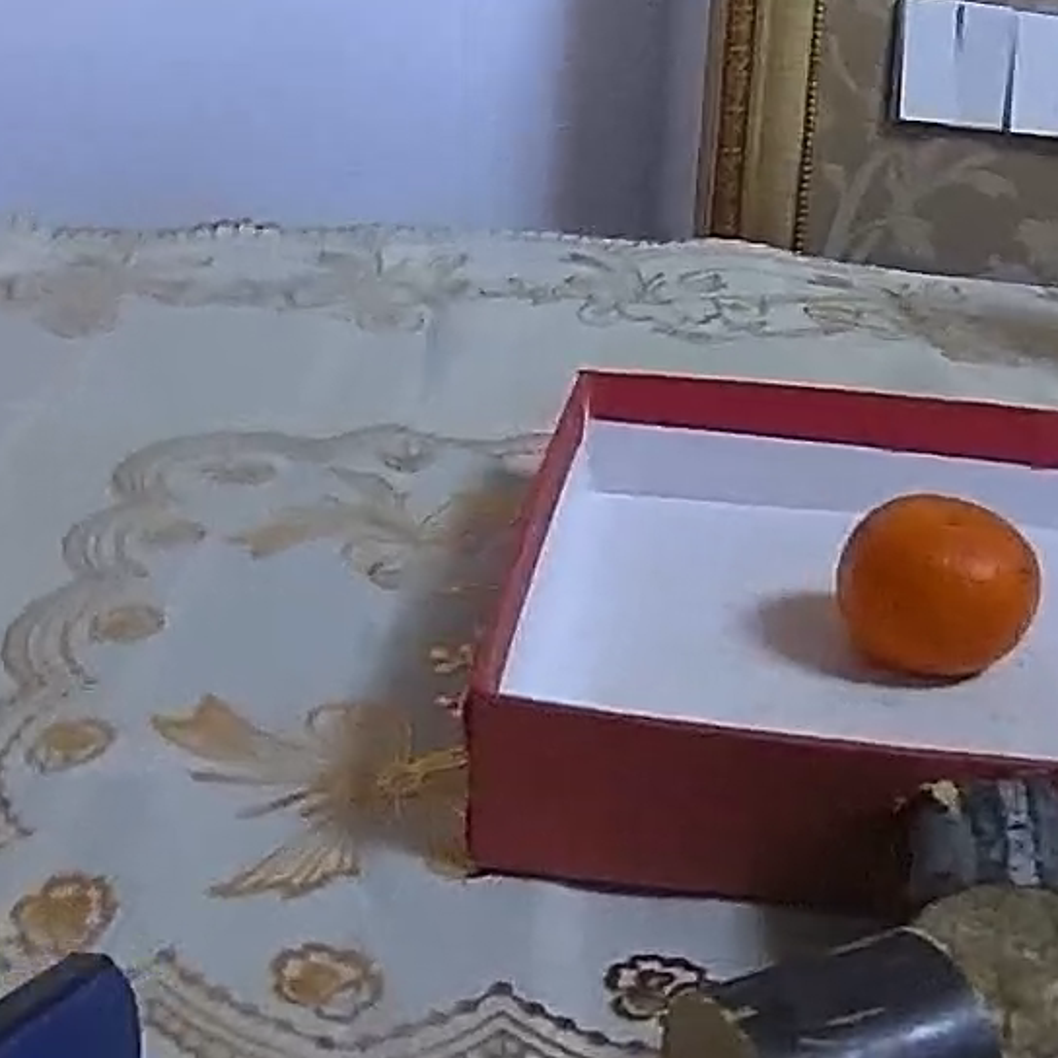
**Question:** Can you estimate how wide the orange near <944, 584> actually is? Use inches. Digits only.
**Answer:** 1.7

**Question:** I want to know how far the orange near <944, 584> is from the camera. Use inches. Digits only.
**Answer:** 11.9

